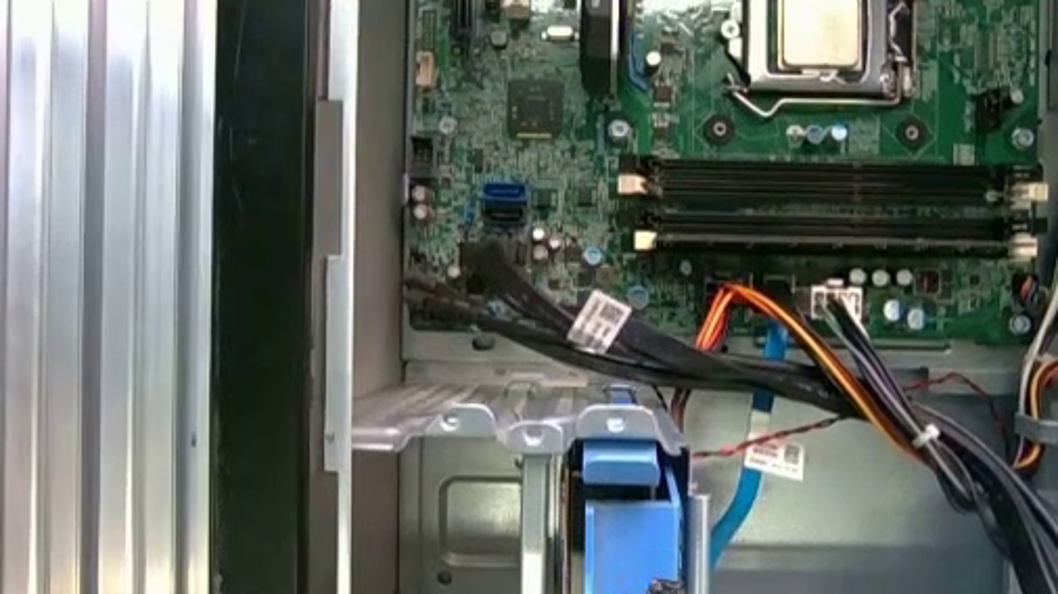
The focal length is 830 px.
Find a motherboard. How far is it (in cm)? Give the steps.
Pixel: (726, 36)
Endpoints: (412, 73), (1040, 73)
Size in the image = 1040 - 412 = 628 px
Real size ≈ 24.2 cm
Depth = focal length × real size / size in the image = 830 × 24.2 / 628 = 32.0 cm
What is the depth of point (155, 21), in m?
0.339
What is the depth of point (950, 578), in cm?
33.8
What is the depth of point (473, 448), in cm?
33.6
